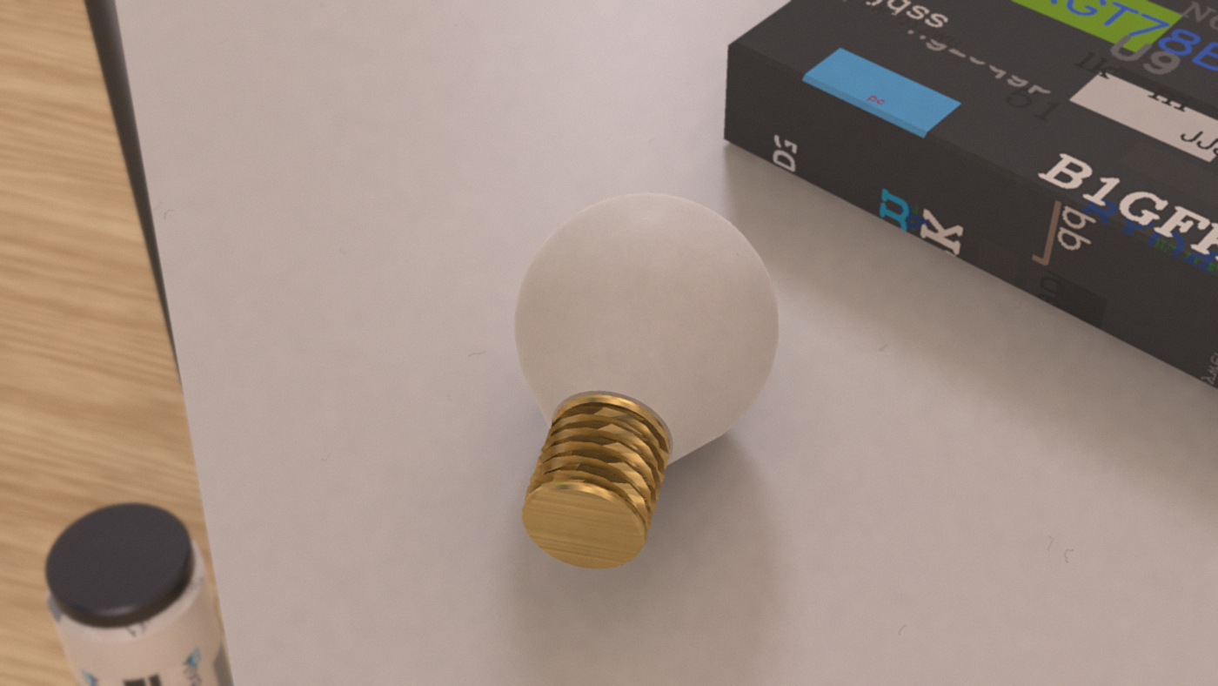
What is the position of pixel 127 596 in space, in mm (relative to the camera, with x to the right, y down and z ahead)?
(-237, 125, 876)

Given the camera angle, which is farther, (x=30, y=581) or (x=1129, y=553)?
(x=30, y=581)

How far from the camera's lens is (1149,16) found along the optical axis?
30.7cm

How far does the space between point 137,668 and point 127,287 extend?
0.394 metres

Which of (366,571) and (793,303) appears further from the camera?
(793,303)

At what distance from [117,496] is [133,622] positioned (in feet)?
0.730

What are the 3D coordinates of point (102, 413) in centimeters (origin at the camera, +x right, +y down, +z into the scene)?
(-32.4, 4.5, 113.6)

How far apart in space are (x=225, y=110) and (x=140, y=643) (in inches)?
24.16

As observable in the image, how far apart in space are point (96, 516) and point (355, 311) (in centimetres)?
67.1

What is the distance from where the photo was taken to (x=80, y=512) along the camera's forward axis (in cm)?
107.7

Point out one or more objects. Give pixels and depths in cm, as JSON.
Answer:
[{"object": "bulb", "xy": [634, 362], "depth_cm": 23.6}]

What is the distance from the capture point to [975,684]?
23.4cm

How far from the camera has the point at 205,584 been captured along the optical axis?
915mm

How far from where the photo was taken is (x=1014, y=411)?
0.270m

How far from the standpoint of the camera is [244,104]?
1.074ft

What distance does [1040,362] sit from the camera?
27.7 centimetres

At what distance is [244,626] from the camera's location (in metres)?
0.242

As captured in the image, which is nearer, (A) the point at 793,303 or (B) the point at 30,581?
(A) the point at 793,303
